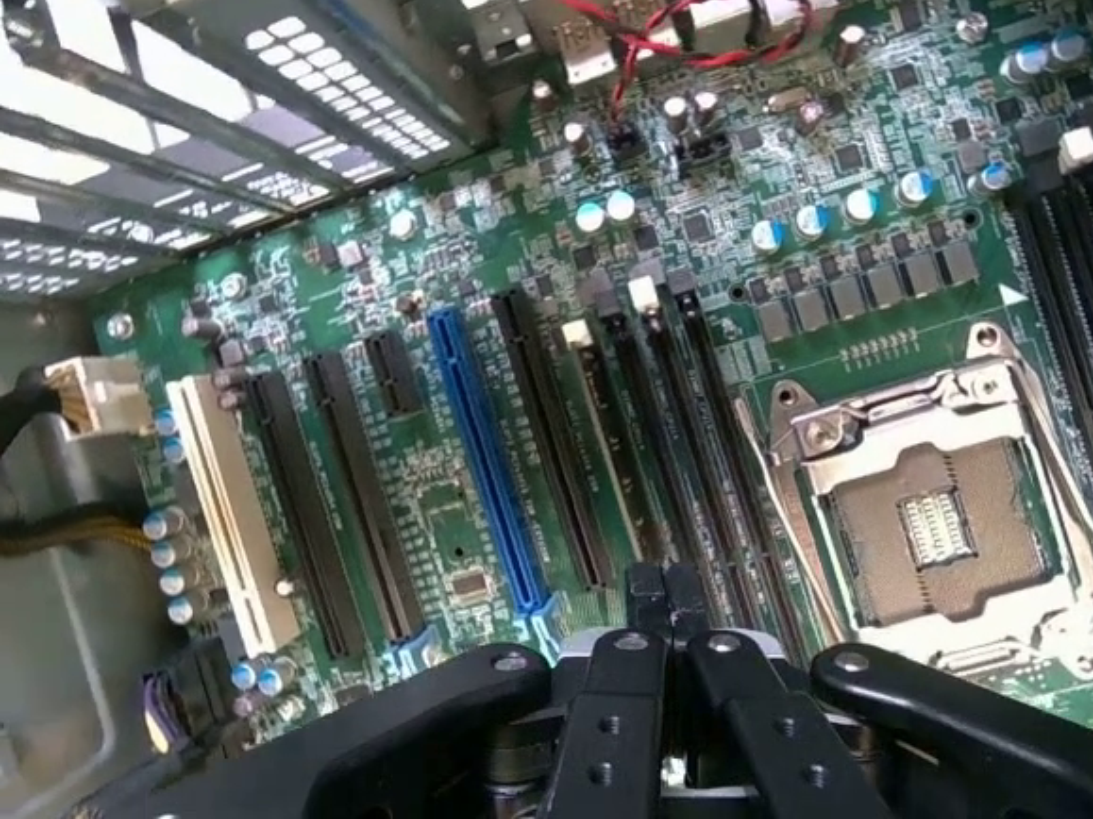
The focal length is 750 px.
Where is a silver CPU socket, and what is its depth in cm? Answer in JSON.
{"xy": [939, 523], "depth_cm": 20.7}
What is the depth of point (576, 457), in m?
0.22
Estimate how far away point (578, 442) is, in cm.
22.0
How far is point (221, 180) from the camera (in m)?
0.19
